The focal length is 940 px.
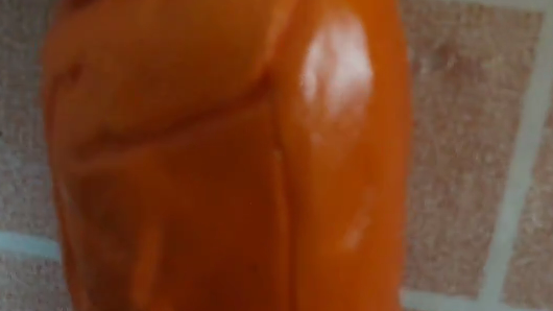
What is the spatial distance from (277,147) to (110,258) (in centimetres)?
2.1

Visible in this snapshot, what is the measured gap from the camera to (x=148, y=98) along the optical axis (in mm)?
89

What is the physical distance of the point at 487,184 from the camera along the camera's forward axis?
127 mm

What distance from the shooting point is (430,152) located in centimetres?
12.6

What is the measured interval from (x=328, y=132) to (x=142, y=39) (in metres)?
0.020

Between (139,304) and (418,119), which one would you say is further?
(418,119)

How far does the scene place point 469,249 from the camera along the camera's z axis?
12.8 cm

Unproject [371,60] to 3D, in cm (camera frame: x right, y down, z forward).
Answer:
(0.9, -0.9, 9.2)

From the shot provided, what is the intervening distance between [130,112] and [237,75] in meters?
0.011

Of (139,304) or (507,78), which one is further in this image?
(507,78)

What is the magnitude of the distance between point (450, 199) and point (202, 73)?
0.168 feet

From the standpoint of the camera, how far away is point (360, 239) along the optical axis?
0.306 ft

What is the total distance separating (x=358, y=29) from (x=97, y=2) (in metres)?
0.025

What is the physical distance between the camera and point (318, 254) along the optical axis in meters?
0.091

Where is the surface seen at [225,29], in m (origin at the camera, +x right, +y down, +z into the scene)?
(-0.005, -0.011, 0.087)

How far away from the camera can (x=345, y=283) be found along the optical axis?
94 mm

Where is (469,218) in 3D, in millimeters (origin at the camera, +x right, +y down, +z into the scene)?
(25, 8, 127)

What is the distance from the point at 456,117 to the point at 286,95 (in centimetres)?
4.4

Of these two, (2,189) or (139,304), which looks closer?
(139,304)

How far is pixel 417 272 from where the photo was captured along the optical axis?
0.129 meters

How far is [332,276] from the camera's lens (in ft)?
0.304
